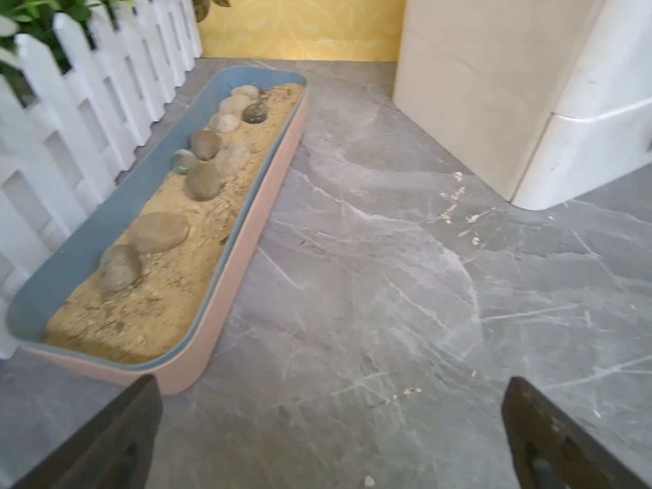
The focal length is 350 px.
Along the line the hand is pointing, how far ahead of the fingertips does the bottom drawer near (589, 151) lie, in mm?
Roughly 171 mm
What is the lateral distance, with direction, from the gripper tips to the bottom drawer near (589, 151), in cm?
18.5 cm right
